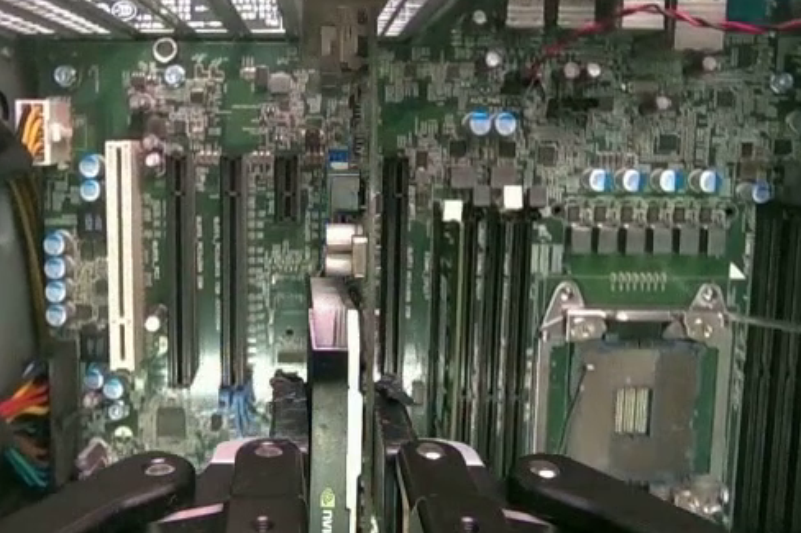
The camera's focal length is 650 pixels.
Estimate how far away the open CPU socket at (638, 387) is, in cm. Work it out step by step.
True size ~ 7.6 cm
Edge pixels: (535, 384), (729, 390)
Size in the image = sqrt((729 - 535)**2 + (390 - 384)**2) = 194 px
Distance from the camera = focal length * true size / size in the image = 650 * 7.6 / 194 = 25.5 cm
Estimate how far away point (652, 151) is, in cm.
24.4
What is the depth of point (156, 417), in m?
0.256
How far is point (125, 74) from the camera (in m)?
0.244
